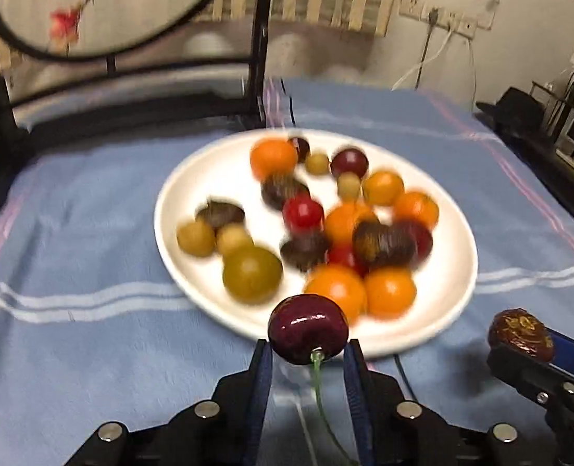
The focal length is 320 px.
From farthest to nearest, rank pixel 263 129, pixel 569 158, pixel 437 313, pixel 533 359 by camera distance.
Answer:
pixel 569 158 → pixel 263 129 → pixel 437 313 → pixel 533 359

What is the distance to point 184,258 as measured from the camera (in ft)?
0.683

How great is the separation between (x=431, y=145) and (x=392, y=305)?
1.128ft

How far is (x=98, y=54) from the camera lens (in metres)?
0.268

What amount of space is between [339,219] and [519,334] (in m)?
0.146

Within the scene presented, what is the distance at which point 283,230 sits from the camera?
262mm

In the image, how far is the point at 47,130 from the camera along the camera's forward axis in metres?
0.304

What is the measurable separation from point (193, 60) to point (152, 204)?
17.2 cm

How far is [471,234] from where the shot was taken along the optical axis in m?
0.238

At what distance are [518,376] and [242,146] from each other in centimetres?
29.5

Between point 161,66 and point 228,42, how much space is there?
70.8 cm

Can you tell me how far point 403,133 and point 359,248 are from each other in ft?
1.118

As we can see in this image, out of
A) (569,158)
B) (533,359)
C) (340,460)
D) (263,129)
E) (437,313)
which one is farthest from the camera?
(569,158)

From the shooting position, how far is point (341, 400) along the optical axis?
16.6cm

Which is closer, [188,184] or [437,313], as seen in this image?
[437,313]

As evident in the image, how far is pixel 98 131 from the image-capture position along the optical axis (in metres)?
0.330

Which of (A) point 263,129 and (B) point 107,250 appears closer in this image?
(B) point 107,250

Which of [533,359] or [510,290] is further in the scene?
[510,290]

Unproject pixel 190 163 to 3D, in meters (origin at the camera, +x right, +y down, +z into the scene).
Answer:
(-0.086, -0.063, 0.273)

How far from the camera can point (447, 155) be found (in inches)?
16.56

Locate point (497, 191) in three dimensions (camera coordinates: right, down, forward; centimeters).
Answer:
(28.1, -6.4, 36.4)

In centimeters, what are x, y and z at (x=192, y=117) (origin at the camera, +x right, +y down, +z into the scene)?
(-11.4, -14.1, 35.8)

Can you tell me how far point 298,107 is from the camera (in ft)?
1.547
